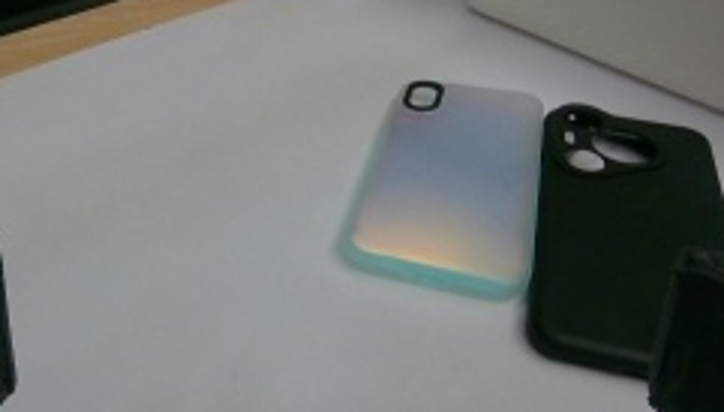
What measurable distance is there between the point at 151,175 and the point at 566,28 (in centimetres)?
26.8

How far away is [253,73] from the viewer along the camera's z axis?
1.261ft

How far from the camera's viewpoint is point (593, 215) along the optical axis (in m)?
0.289

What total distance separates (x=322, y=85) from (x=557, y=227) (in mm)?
161

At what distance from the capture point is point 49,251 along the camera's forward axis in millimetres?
259

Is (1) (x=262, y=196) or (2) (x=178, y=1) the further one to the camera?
(2) (x=178, y=1)

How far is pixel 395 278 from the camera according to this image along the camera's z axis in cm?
26.6

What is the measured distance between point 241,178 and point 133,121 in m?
0.078

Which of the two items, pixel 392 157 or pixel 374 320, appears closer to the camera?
pixel 374 320

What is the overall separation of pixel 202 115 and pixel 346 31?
13.3 centimetres

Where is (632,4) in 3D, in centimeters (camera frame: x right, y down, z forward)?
(14.6, -10.9, 38.7)

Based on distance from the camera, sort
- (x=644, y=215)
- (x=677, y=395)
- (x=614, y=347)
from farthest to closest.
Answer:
(x=644, y=215), (x=614, y=347), (x=677, y=395)

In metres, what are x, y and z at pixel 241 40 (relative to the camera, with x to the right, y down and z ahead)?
(-0.078, -0.105, 0.417)

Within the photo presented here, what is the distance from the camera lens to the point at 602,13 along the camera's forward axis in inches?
15.76

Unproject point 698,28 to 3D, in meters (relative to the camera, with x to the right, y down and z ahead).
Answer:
(0.172, -0.091, 0.369)

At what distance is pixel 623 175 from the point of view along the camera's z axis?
0.313 meters

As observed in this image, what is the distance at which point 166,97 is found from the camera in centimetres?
35.8

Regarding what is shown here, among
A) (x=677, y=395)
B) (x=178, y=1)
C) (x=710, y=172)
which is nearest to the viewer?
(x=677, y=395)

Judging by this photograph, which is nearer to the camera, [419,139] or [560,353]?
[560,353]

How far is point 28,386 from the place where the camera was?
20.8cm

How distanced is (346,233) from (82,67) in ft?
0.685

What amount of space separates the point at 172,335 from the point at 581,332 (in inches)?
5.75

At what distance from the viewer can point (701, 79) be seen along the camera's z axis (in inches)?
14.97
